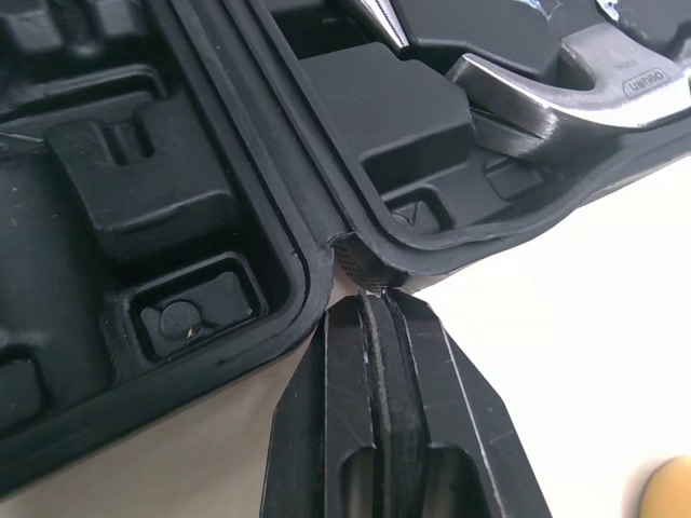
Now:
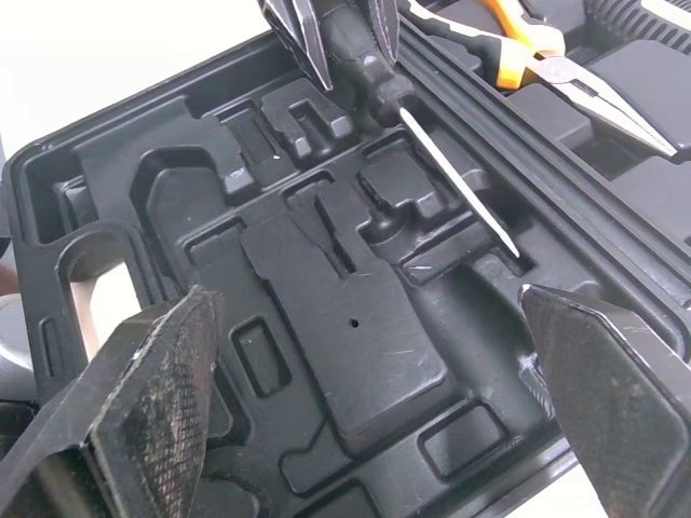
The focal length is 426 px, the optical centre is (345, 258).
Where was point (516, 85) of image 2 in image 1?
out of view
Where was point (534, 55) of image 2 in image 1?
out of view
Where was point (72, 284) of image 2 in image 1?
out of view
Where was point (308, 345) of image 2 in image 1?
out of view
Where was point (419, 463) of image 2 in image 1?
out of view
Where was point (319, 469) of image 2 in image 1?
out of view
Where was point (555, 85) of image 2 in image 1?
out of view
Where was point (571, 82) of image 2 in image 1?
out of view
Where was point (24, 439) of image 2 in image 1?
on the gripper
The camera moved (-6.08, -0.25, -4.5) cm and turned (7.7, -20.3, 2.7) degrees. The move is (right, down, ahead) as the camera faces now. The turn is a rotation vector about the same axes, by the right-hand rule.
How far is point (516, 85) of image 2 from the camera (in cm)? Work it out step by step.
Match in image 1: out of view, so can't triangulate
Estimated depth ≈ 18.9 cm
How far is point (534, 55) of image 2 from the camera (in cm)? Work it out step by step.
Match in image 1: out of view, so can't triangulate
Estimated depth ≈ 18.9 cm
